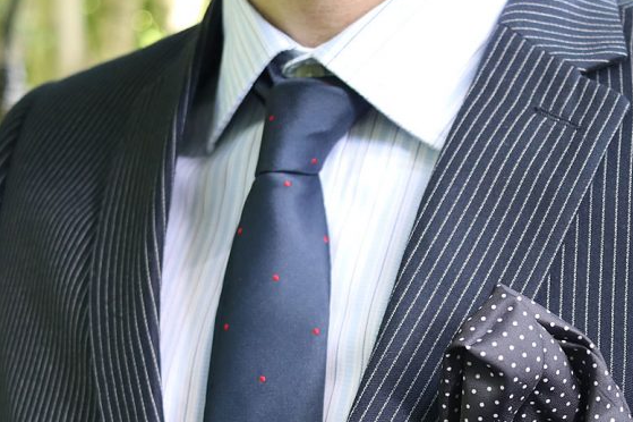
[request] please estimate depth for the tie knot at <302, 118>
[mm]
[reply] approx. 670 millimeters
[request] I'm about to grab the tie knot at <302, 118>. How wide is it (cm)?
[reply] approx. 3.7 centimeters
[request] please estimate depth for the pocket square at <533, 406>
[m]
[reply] approx. 0.599 meters
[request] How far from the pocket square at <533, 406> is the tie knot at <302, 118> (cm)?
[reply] approx. 15.2 centimeters
